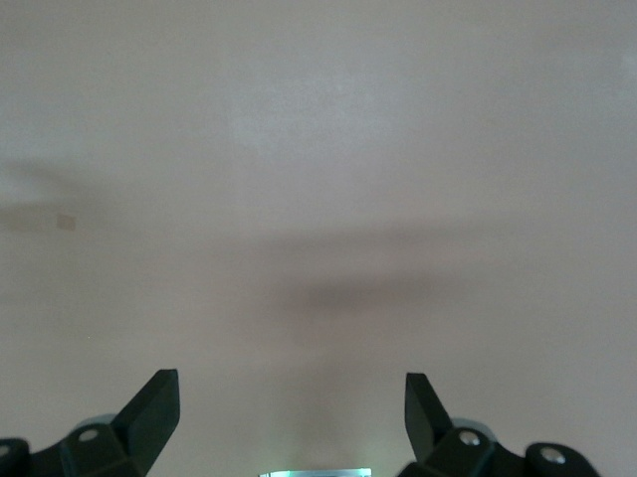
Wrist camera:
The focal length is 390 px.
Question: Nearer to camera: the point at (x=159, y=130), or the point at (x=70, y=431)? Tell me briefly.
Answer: Looks like the point at (x=159, y=130).

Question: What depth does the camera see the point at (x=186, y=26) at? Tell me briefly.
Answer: Somewhere near 21.0 inches.

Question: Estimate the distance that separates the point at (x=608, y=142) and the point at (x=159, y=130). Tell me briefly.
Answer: About 25.5 inches.

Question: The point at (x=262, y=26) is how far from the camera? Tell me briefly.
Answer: 20.8 inches.

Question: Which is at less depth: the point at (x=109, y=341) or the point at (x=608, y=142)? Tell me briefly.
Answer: The point at (x=608, y=142), it seems.

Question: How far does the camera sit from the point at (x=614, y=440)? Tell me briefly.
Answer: Maybe 25.2 inches.

